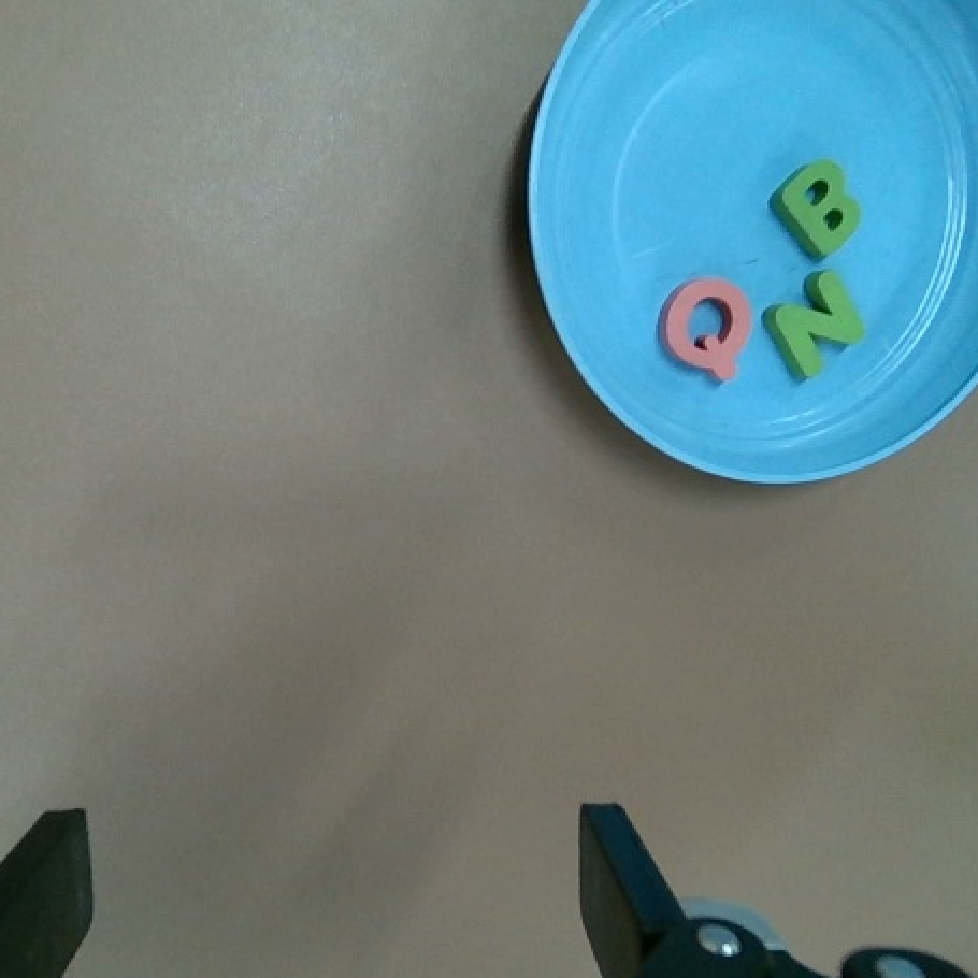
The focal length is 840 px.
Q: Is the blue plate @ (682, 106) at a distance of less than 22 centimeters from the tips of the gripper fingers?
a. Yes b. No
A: b
